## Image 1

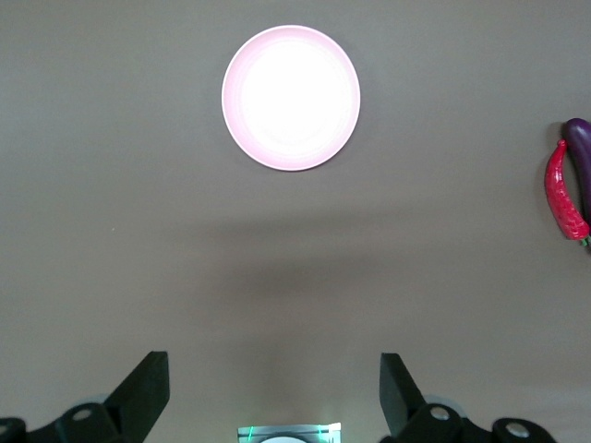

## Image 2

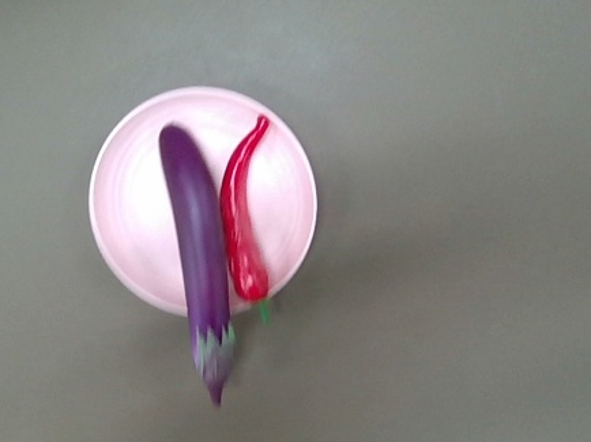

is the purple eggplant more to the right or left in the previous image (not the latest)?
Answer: right
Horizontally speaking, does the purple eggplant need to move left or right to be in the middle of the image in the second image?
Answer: right
